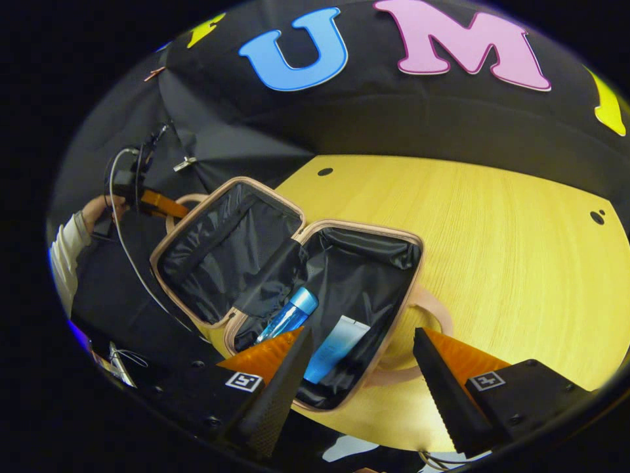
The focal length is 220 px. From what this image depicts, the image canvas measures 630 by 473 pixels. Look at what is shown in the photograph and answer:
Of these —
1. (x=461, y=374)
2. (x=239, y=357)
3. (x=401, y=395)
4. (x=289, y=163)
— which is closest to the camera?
(x=461, y=374)

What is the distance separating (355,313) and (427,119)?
54.6cm

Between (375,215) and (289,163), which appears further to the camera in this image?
(289,163)

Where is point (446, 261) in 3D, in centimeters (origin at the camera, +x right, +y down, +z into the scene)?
(23.7, 5.1, 32.5)

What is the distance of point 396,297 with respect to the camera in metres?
0.283

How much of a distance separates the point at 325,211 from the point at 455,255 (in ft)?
1.169

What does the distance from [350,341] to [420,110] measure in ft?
1.951

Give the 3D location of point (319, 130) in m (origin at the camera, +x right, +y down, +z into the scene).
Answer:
(-0.003, -0.399, 0.620)

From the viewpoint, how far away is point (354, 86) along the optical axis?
403mm

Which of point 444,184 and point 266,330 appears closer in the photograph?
point 266,330

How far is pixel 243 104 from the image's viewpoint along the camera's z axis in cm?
58.0

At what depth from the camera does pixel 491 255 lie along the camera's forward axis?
0.285 metres

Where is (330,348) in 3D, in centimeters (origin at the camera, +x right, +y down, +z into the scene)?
(1.5, 18.8, 27.2)

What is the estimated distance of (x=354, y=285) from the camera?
1.107 feet

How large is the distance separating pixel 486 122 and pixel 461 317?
515 mm

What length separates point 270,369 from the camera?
0.088 m

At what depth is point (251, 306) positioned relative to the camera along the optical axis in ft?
1.013

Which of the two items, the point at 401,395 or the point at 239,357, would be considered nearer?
the point at 239,357

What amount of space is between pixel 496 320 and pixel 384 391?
21.6cm

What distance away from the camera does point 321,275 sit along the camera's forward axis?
0.378m

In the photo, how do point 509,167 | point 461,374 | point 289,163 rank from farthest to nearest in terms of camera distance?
point 289,163, point 509,167, point 461,374

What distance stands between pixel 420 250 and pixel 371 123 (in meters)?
0.460

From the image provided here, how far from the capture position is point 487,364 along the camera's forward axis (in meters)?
0.060
